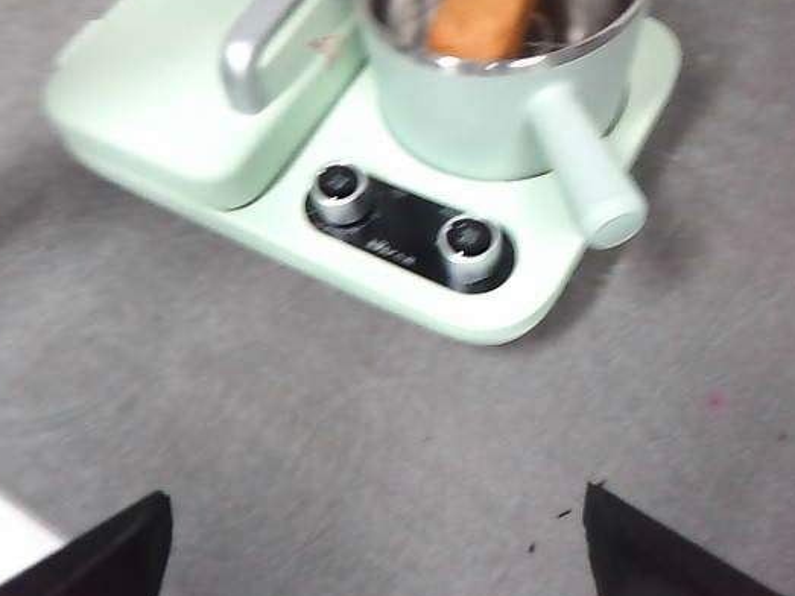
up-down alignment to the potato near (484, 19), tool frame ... Up: 102 mm.
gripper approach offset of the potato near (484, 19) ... 288 mm.
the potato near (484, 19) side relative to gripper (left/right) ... Right.
